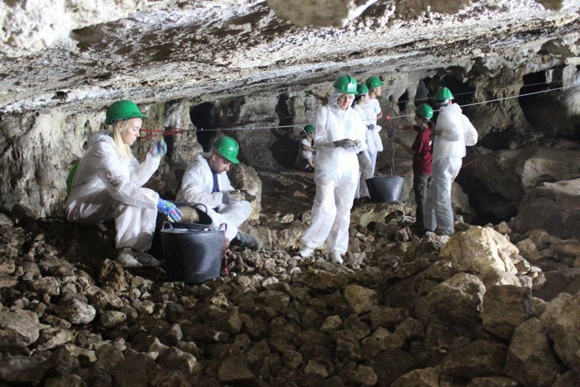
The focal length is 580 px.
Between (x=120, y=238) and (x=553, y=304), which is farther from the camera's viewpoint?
(x=120, y=238)

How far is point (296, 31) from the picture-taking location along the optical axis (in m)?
3.48

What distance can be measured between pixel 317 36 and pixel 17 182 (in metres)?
3.01

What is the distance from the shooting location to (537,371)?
93.5 inches

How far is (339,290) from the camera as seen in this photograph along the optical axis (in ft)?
12.6

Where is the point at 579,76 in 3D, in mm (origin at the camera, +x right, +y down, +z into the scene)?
(4165, -1675, 8407)

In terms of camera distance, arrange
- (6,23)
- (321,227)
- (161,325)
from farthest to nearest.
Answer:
(321,227) → (161,325) → (6,23)

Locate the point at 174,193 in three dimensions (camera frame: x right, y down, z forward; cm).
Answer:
(-147, 0, 743)

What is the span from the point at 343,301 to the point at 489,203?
5450mm

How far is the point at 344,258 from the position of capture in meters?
5.40

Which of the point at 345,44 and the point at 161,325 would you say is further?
the point at 345,44

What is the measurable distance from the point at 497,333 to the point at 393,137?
21.6 feet

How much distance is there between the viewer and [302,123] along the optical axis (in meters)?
9.78

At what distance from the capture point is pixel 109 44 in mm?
3081

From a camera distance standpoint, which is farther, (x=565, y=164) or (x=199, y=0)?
(x=565, y=164)

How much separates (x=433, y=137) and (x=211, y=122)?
466 centimetres

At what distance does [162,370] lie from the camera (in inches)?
104

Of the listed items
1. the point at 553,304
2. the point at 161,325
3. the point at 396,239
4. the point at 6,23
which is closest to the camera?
the point at 6,23

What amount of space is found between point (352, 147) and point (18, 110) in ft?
9.49

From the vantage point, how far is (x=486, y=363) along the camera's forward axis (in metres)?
2.50

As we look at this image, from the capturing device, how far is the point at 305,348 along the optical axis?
3121 mm

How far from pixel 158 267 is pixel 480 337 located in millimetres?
2630

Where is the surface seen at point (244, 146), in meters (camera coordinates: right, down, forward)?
(-0.79, -0.82, 10.09)
